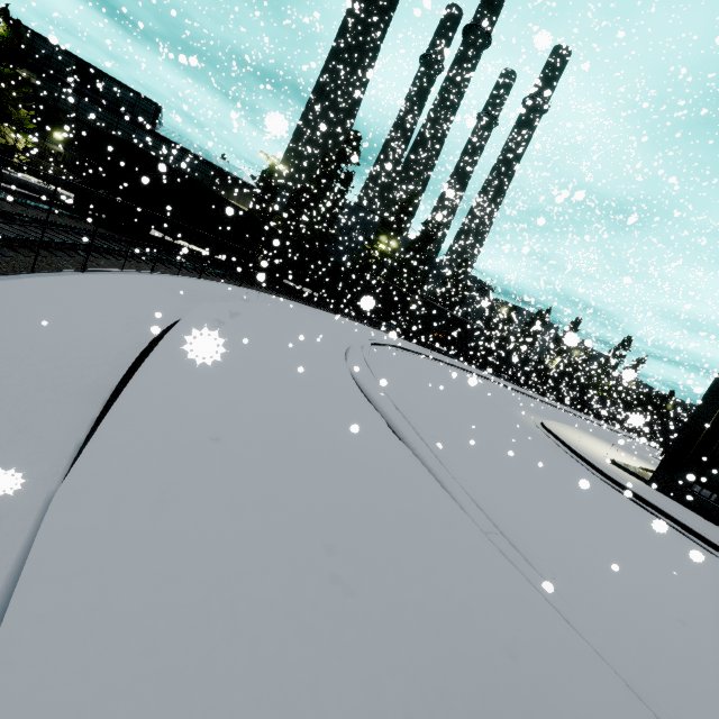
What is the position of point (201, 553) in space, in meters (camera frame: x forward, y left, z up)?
(2.82, 1.24, -1.52)

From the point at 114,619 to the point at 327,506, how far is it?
228 cm

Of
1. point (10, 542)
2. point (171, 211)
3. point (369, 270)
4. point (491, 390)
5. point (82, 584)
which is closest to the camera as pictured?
point (82, 584)

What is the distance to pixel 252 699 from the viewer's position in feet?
6.80

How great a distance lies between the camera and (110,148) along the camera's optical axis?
44.3 feet

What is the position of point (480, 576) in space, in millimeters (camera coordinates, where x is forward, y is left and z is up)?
(4160, -1398, -2516)

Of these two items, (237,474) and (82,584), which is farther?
(237,474)

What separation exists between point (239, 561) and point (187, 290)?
41.7 ft

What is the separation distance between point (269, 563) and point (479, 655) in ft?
6.46

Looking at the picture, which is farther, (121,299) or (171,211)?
(171,211)

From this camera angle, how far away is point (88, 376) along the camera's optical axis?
4965mm

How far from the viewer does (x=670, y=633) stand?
5438 mm

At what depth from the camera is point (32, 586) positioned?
2.11 metres

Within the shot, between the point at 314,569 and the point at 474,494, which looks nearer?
the point at 314,569

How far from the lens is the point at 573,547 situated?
6855 millimetres

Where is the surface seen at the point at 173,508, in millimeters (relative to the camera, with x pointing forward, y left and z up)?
(3129, 1618, -1296)

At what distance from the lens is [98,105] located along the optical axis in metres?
29.1

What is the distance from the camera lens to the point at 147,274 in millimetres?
12859

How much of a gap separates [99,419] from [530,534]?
22.9 ft

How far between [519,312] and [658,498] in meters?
64.2

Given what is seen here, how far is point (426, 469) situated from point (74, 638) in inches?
212

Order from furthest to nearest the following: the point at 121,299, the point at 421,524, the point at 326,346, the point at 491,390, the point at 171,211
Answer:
the point at 491,390 → the point at 171,211 → the point at 326,346 → the point at 121,299 → the point at 421,524

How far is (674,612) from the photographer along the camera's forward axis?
6.14m
